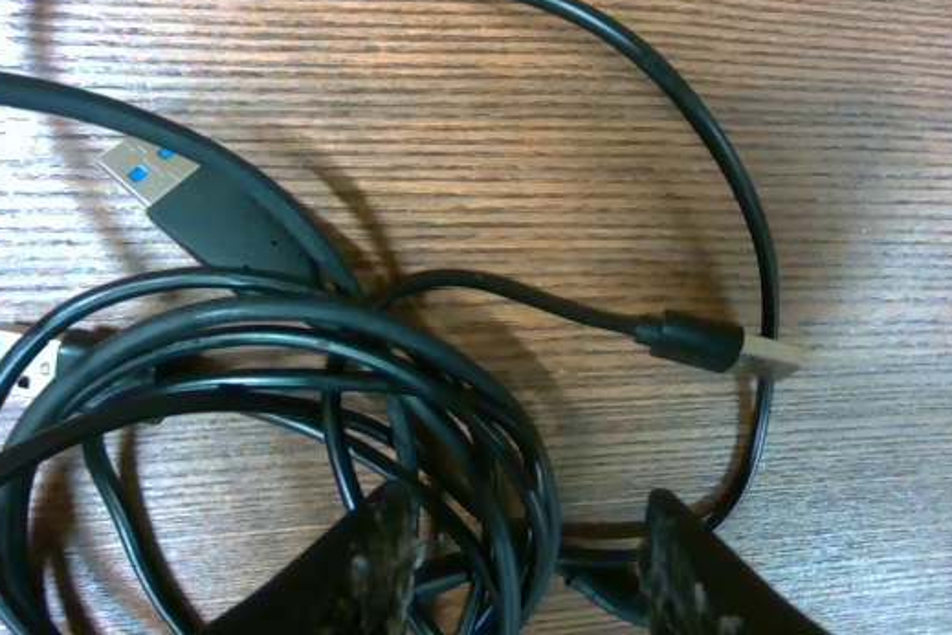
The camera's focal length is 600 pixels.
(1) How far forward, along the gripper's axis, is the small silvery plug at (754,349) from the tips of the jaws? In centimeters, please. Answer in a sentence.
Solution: The remaining forward travel before the fingers are even with the small silvery plug at (754,349) is 3.7 centimeters.
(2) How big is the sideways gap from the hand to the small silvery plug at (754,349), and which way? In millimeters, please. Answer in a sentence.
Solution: For the fingers to line up with the small silvery plug at (754,349), the hand should shift 47 millimeters to the right.
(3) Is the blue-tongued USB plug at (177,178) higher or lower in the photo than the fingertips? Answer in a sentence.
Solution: The blue-tongued USB plug at (177,178) is higher in the photo.
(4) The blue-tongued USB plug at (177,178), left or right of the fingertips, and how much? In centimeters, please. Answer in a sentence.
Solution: For the fingers to line up with the blue-tongued USB plug at (177,178), the hand should shift 6.3 centimeters to the left.
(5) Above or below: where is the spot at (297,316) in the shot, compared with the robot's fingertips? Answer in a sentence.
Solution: In the shot, the spot at (297,316) is above the robot's fingertips.
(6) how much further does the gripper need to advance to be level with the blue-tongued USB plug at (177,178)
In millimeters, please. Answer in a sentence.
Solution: Looking down the gripper's axis, the fingertips are behind the blue-tongued USB plug at (177,178) by 34 millimeters.
